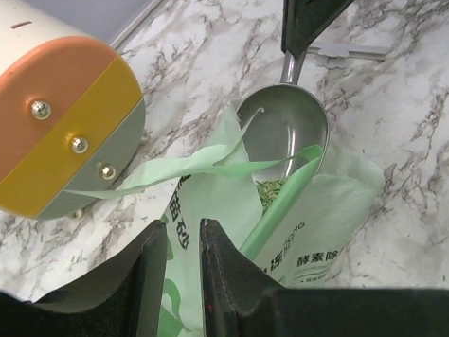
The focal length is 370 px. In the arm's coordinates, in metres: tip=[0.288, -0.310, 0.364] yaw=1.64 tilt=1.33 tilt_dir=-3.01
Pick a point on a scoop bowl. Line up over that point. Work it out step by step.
Scoop bowl: at (282, 129)
Spot straight below the gripper: (259, 315)
Gap right in the image ≈ 0.047 m
Gap up in the image ≈ 0.130 m
Image right, in the arm's axes = (cos(yaw), sin(yaw)) = (cos(1.64), sin(1.64)) = (-0.069, 0.998)
Image up, in the arm's axes = (-sin(yaw), cos(yaw)) = (-0.998, -0.069)
Move = gap right × image right + gap up × image up = 0.047 × (-0.069, 0.998) + 0.130 × (-0.998, -0.069) = (-0.133, 0.038) m
Goal = tip + move = (0.288, -0.310) + (-0.133, 0.038) = (0.155, -0.272) m
Length of the move = √((-0.133)² + 0.038²) = 0.138 m
Lined up already (within 0.02 m)? 0.138 ≥ 0.02, so no
